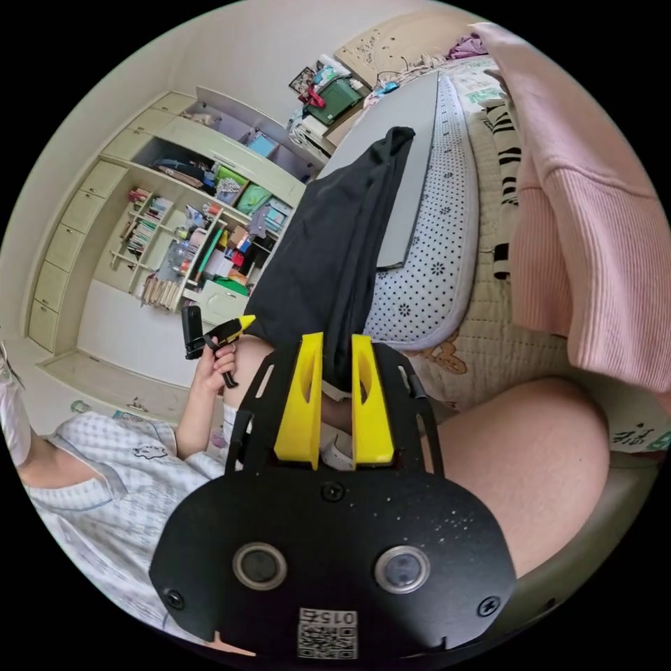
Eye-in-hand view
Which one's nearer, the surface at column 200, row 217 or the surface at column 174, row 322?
surface at column 200, row 217
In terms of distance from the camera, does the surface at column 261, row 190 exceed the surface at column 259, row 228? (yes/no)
yes
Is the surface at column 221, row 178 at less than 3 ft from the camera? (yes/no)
no
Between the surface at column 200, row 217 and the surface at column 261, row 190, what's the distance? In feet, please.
3.8
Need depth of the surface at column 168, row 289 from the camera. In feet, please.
7.2
